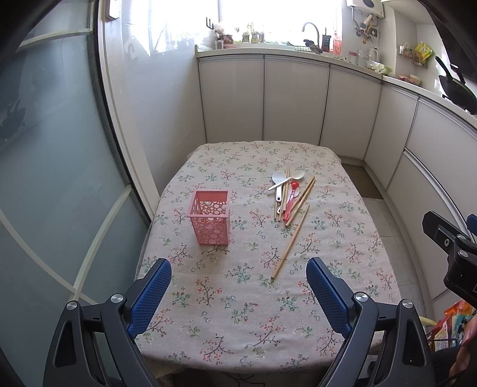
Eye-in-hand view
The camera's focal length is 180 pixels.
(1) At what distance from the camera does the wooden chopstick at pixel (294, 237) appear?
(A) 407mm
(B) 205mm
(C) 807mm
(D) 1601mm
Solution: (A) 407mm
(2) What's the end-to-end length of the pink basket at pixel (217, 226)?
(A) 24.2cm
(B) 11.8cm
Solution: (B) 11.8cm
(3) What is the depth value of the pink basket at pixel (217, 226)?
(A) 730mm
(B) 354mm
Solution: (B) 354mm
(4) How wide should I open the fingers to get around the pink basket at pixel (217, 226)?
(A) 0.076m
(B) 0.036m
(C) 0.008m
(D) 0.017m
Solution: (A) 0.076m
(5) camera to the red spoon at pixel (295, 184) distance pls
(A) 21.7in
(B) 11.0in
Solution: (A) 21.7in
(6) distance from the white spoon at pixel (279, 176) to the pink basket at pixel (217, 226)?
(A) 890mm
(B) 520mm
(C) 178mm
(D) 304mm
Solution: (D) 304mm
